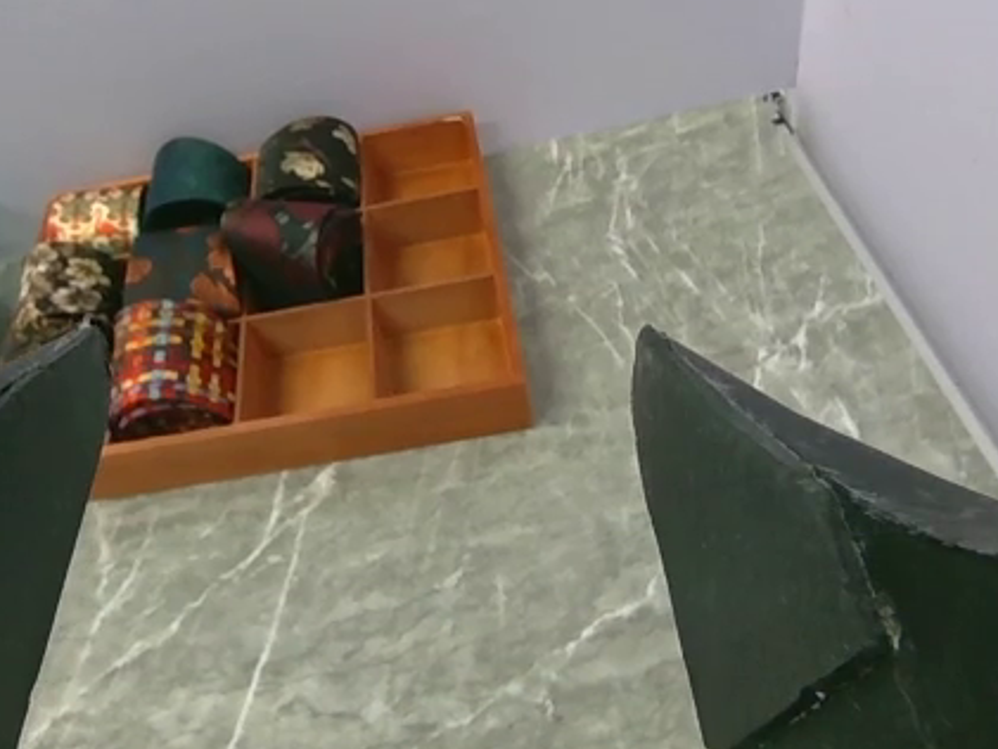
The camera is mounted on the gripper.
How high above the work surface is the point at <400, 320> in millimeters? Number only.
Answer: 22
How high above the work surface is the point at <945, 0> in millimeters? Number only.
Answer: 170
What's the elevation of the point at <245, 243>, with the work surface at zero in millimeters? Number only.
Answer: 90
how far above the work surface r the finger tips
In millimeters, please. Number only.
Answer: 378
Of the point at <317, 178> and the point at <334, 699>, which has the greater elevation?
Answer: point at <317, 178>
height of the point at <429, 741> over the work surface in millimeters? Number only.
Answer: 0
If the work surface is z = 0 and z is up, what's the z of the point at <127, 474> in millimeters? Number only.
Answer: 23
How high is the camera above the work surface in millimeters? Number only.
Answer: 495
